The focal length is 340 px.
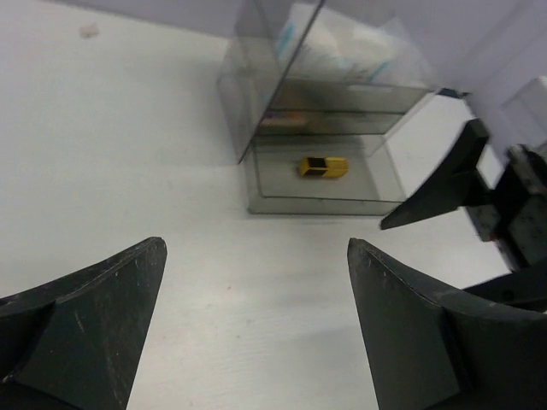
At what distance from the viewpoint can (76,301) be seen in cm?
8.3

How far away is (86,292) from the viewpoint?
8.7 cm

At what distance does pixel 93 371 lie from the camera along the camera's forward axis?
91 millimetres

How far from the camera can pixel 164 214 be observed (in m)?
0.407

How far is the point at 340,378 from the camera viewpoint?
1.278 feet

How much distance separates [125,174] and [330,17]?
0.299 metres

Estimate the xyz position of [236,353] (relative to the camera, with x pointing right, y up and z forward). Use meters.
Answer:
(-0.033, -0.157, 0.362)

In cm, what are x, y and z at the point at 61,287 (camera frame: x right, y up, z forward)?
(-5.5, -2.1, 8.9)

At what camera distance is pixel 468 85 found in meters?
0.854

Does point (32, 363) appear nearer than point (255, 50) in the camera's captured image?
Yes

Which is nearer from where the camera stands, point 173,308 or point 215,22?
point 173,308

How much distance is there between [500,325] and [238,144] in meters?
0.452

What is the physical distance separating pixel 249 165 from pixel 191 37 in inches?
10.83

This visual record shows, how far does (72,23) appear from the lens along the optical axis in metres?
0.491

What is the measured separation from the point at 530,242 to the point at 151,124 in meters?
0.435

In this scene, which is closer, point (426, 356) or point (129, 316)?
point (426, 356)

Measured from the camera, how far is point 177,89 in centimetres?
50.6

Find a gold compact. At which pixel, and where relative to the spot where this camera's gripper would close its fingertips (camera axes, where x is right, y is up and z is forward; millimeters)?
[323,166], offset (89, 78, 350)
